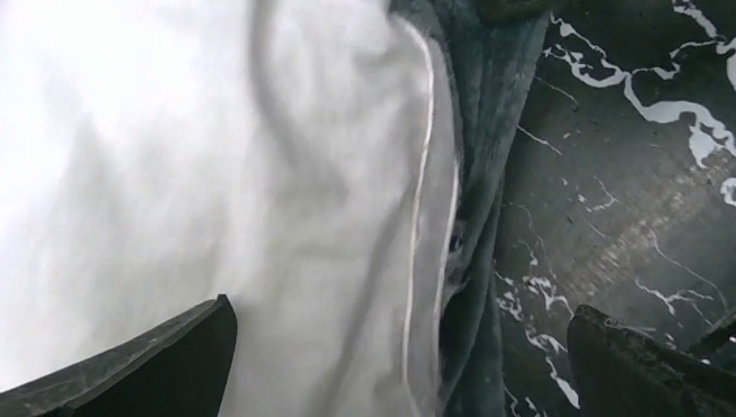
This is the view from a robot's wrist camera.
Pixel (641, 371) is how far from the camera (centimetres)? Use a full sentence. Seen from the camera, pixel (641, 371) lies at a depth of 9.6 centimetres.
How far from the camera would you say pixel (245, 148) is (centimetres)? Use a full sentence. Looking through the camera, pixel (245, 148) is about 17.6 centimetres away.
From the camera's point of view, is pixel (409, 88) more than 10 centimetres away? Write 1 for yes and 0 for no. 1
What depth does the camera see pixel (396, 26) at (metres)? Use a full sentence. Pixel (396, 26) is at a depth of 0.192 metres.
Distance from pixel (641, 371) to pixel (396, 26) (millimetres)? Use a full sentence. Pixel (396, 26) and pixel (641, 371) sit about 137 millimetres from each other.
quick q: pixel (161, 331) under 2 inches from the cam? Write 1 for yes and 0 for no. 0
